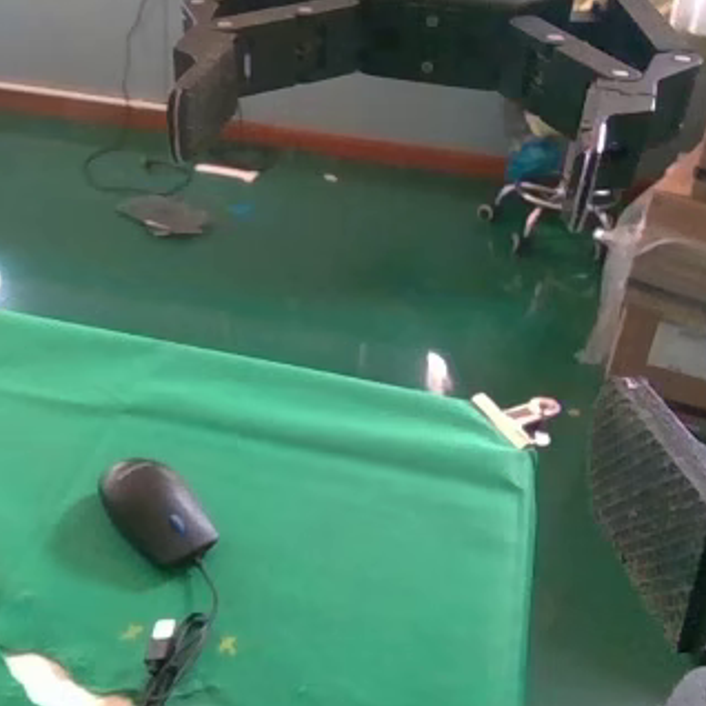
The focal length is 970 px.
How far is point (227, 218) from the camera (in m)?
2.661
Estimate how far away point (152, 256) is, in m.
2.461
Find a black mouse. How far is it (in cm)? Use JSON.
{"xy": [158, 511], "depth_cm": 68.6}
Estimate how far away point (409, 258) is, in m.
2.514
